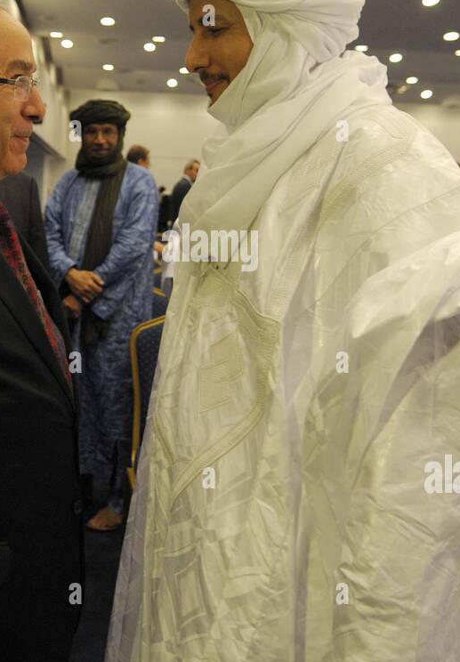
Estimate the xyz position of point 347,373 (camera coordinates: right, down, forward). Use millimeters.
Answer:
(149, 53, 1036)

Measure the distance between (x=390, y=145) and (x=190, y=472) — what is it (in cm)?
56

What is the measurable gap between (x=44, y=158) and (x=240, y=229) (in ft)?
44.1

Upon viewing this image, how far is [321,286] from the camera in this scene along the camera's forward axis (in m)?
1.14

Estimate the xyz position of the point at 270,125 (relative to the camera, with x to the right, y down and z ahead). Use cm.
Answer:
(6, -30, 118)

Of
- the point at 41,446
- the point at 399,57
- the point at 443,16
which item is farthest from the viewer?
the point at 399,57

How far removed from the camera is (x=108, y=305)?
137 inches

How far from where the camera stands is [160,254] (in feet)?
20.9

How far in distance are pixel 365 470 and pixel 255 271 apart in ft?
1.09

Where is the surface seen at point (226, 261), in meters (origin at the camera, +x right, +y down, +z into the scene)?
(-0.01, -0.11, 1.25)

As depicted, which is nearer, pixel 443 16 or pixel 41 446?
pixel 41 446

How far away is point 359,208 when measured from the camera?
3.62 feet

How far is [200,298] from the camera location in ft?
4.32

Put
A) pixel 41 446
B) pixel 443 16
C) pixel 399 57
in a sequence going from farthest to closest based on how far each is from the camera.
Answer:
pixel 399 57, pixel 443 16, pixel 41 446

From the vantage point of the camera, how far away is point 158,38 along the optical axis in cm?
1164

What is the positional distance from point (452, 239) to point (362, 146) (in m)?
0.21

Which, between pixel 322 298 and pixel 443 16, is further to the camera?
pixel 443 16

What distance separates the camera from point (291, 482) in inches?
43.8

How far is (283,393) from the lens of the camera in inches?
43.8

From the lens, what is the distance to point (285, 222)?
1.18 meters

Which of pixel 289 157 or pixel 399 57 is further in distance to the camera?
pixel 399 57

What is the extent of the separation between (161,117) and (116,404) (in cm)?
1296

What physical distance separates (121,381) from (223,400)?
2.32 meters
